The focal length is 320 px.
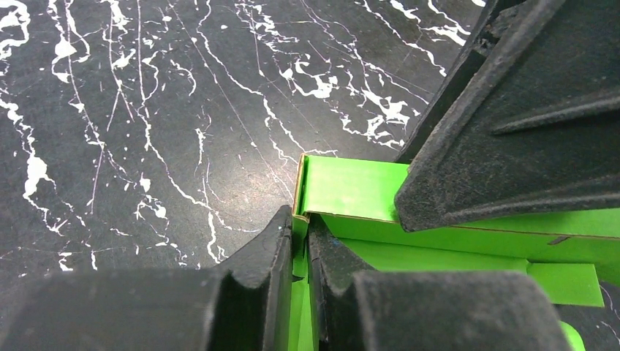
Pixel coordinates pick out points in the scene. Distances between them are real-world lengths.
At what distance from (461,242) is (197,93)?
0.621 feet

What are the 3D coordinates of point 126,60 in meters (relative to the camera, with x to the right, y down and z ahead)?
(-0.134, -0.089, 0.236)

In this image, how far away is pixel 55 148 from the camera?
19.8 centimetres

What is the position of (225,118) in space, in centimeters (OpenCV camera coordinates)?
(-5.3, -4.1, 21.3)

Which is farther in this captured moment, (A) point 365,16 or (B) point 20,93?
(A) point 365,16

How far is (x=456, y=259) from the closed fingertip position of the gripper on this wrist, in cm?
8.2

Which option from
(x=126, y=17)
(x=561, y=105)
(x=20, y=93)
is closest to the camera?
(x=561, y=105)

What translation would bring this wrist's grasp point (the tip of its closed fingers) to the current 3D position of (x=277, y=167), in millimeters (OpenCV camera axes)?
(-14, -24, 48)

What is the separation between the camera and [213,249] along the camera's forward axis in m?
0.17

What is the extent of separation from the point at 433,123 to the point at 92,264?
18.1 centimetres

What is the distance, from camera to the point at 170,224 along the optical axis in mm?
178

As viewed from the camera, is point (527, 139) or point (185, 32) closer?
point (527, 139)

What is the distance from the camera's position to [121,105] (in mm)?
216

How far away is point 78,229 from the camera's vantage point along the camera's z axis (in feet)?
0.57

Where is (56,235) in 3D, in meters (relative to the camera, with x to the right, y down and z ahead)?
(-0.137, 0.032, 0.173)

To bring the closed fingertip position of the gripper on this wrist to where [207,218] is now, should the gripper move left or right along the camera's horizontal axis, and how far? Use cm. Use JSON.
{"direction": "left", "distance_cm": 5.3}

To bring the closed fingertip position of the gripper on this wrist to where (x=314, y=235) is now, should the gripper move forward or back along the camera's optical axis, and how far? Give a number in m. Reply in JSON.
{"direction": "back", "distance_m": 0.042}

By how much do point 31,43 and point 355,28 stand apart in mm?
254

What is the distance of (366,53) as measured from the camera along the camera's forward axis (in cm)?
24.7

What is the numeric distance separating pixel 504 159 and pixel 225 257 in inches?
5.45

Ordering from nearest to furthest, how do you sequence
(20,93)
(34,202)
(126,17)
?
(34,202) < (20,93) < (126,17)

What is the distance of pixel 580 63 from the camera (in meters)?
0.07

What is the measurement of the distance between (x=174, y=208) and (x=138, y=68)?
0.12 meters

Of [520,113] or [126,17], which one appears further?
[126,17]

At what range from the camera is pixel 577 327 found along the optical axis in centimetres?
16.0

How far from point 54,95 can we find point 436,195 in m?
0.26

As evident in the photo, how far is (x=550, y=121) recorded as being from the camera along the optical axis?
0.07m
